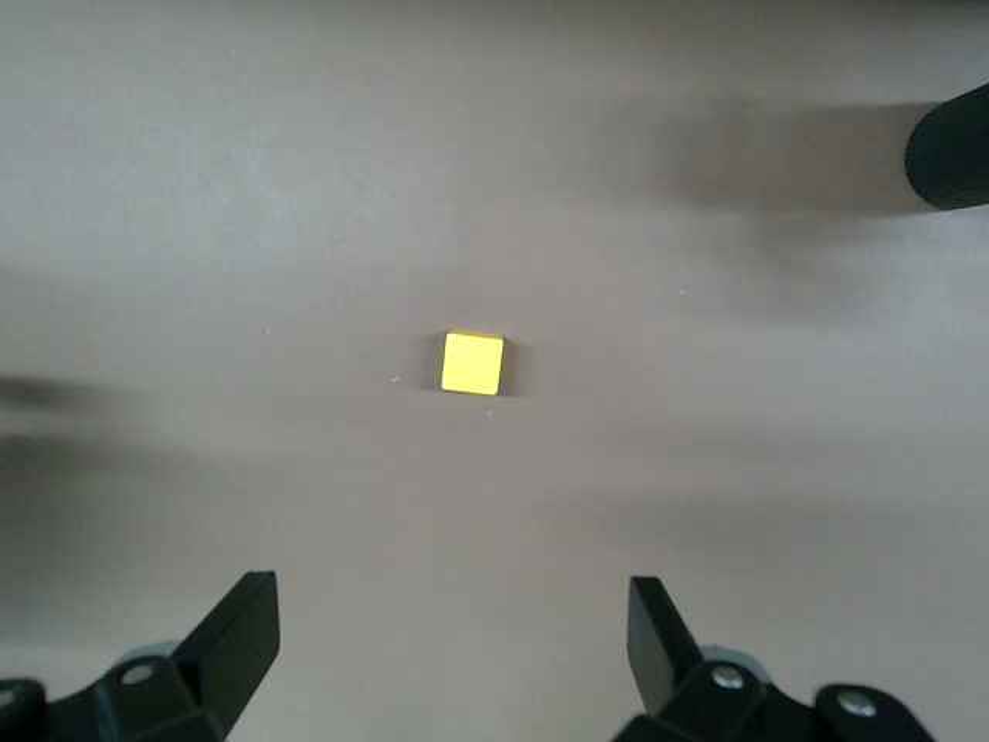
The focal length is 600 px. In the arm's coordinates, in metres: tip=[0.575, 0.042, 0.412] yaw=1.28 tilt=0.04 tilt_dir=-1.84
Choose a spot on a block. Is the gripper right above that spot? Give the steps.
Block: pixel (473, 364)
Where the gripper would land: (497, 392)
Gap right in the image: about -0.020 m
Gap up in the image: about 0.026 m
Image right, in the arm's axes = (cos(yaw), sin(yaw)) = (cos(1.28), sin(1.28)) = (0.287, 0.958)
Image up, in the arm's axes = (-sin(yaw), cos(yaw)) = (-0.958, 0.287)
Move = gap right * image right + gap up * image up = -0.020 * (0.287, 0.958) + 0.026 * (-0.958, 0.287) = (-0.031, -0.012) m
Target = tip + move = (0.575, 0.042) + (-0.031, -0.012) = (0.544, 0.030) m
Length of the move = sqrt((-0.031)^2 + (-0.012)^2) = 0.033 m
Lined up (within 0.02 m)? 0.033 >= 0.02, so no
